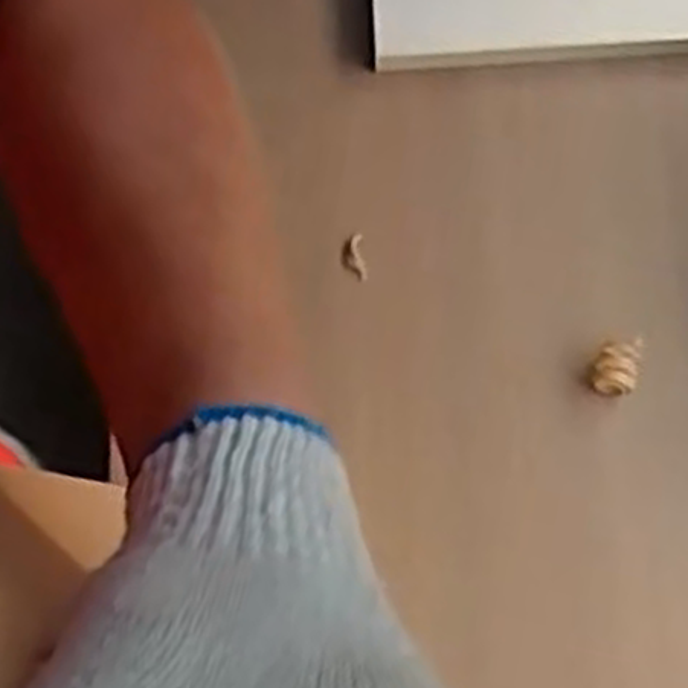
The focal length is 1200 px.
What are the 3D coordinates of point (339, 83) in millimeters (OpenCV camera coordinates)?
(-2, -155, 705)

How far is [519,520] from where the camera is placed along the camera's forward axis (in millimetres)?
657

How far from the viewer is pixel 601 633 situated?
0.64 m

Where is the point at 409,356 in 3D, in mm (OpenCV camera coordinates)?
(37, 7, 676)

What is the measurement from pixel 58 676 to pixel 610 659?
46.2cm

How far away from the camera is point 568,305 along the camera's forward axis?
0.67 m

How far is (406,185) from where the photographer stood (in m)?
0.68

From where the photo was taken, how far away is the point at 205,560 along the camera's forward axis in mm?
252

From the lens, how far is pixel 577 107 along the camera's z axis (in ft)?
2.25

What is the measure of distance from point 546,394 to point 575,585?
103 millimetres

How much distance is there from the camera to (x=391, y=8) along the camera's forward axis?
0.84m

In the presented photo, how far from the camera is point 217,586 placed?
24.5cm

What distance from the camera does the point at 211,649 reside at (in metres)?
0.23

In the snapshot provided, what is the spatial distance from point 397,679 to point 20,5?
0.22 m

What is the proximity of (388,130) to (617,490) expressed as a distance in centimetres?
24.2

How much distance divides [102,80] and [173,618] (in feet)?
0.56

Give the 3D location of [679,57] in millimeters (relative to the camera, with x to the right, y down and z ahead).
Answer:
(197, -168, 689)
